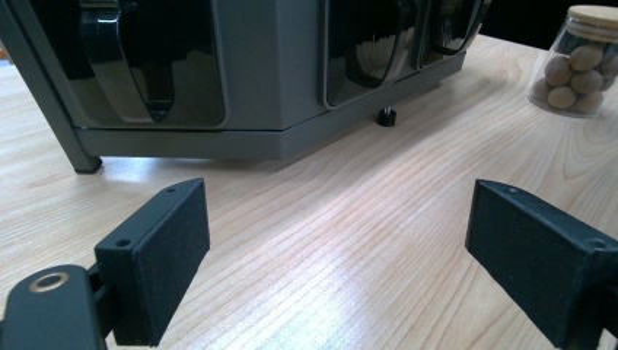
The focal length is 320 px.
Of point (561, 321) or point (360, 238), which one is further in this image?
point (360, 238)

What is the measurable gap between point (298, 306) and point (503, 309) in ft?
0.301

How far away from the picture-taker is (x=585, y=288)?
61 millimetres

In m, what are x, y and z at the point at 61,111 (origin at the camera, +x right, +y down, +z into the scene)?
(-0.135, -0.035, 0.171)

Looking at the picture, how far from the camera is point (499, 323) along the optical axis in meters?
0.136

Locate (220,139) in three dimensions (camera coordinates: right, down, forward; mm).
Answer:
(-50, -21, 181)

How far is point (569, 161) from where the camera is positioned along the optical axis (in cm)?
23.3

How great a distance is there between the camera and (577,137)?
259mm

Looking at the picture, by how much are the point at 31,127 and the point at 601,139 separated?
45.2 cm

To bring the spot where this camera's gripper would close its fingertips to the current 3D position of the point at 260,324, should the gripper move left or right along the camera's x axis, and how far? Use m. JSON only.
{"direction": "left", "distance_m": 0.030}

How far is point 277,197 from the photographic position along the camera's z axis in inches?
7.54

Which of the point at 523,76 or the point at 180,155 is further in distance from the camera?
the point at 523,76

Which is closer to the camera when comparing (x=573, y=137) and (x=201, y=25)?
(x=201, y=25)

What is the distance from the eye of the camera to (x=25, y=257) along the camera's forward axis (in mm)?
151

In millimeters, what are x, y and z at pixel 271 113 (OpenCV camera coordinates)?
(-20, -34, 171)

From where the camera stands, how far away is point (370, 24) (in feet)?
0.570

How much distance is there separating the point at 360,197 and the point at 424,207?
0.038 metres

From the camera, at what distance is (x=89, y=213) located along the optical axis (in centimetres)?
17.5

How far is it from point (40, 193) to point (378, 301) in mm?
200

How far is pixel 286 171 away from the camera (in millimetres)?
211

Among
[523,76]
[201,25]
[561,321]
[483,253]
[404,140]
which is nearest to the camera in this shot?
[561,321]

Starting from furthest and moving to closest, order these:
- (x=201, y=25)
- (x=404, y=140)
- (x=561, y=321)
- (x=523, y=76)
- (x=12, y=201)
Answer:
1. (x=523, y=76)
2. (x=404, y=140)
3. (x=12, y=201)
4. (x=201, y=25)
5. (x=561, y=321)

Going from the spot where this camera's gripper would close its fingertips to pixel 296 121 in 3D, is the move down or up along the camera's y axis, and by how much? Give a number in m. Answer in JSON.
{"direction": "up", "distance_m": 0.038}

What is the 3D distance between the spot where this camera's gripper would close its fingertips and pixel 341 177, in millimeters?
96

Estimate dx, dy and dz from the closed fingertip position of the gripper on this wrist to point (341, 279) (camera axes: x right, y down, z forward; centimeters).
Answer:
(0.6, 4.2, 3.6)

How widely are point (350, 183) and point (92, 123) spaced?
0.154 metres

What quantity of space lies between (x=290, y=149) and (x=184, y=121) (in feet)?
0.200
